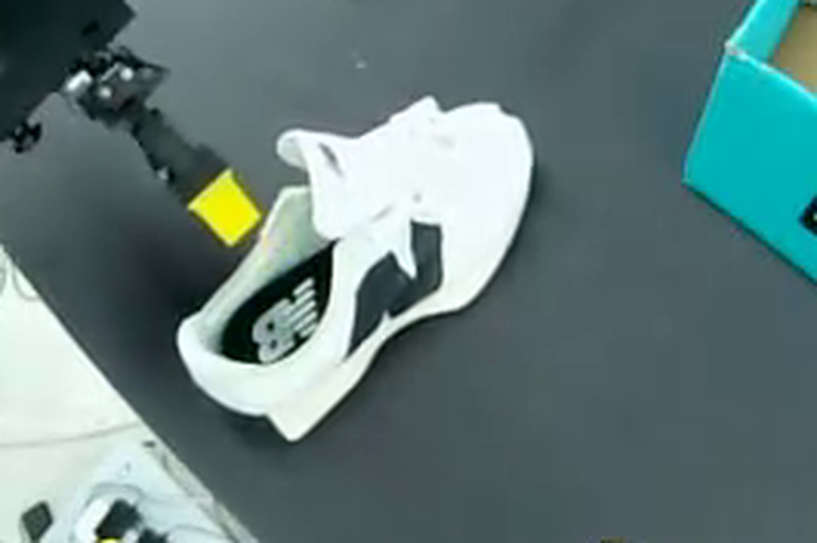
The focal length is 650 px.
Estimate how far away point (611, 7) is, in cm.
52.9
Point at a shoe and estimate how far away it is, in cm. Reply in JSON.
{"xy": [399, 229], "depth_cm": 40.3}
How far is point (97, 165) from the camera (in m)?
0.59
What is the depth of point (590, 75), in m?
0.51
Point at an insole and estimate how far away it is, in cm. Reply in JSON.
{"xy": [275, 322], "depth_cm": 44.0}
